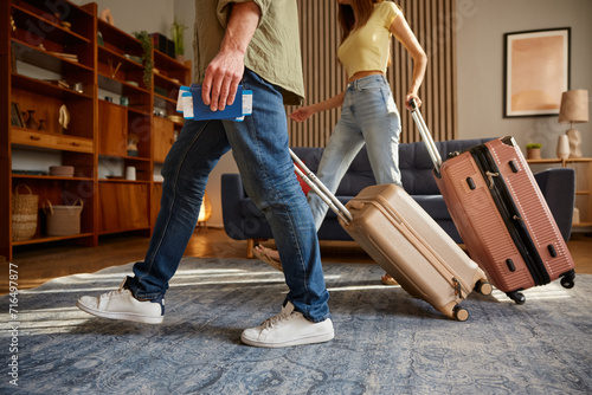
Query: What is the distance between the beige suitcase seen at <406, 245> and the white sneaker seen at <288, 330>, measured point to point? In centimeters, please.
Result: They're about 51.7 cm apart.
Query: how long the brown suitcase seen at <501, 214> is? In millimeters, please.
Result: Probably 862 mm.
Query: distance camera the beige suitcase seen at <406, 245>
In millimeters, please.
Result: I'd say 1766 mm.
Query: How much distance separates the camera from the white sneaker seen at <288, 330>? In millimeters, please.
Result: It's about 1569 mm away.
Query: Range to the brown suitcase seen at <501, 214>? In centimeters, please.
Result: Estimated at 190.3 cm.
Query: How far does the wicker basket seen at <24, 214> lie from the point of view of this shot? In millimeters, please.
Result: It's about 3326 mm away.
